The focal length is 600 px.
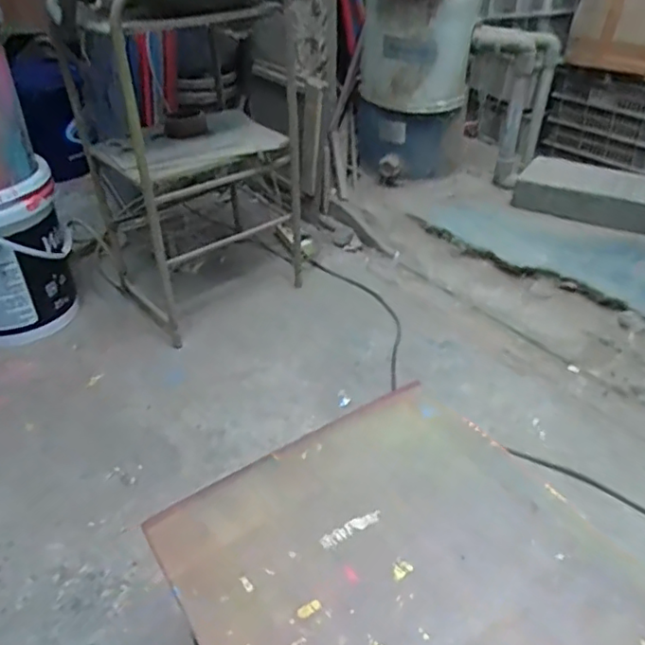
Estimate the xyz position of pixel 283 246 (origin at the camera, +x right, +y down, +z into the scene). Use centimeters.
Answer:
(-10.8, -21.1, 166.1)

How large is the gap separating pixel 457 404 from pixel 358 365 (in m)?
0.238

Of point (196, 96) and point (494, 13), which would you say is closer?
point (196, 96)

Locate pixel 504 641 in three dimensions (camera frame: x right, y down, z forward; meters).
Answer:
(0.163, 0.285, 0.544)

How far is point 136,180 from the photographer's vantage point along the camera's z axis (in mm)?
1238

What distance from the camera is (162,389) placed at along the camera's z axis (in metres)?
1.223

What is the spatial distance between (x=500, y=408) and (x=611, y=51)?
127.5 centimetres

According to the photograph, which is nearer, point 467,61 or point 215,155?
point 215,155

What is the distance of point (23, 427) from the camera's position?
111.6 cm

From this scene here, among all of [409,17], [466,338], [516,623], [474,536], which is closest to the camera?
[516,623]

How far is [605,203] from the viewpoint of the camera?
1.704 m

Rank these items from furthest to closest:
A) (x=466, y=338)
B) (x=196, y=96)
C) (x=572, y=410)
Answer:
(x=196, y=96), (x=466, y=338), (x=572, y=410)

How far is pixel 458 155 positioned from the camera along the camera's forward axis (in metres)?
1.896

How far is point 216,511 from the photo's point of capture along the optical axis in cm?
64.3

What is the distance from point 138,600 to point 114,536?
5.02 inches

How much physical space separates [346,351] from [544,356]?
43.3 centimetres

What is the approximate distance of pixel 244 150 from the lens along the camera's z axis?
1307 mm

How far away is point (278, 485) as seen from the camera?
2.225ft

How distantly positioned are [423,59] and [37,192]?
1.100 m

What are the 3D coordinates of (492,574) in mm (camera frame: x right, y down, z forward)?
(166, 246, 593)

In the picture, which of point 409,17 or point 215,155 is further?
point 409,17

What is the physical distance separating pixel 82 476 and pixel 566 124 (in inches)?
72.87

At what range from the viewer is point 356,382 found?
129.3 cm
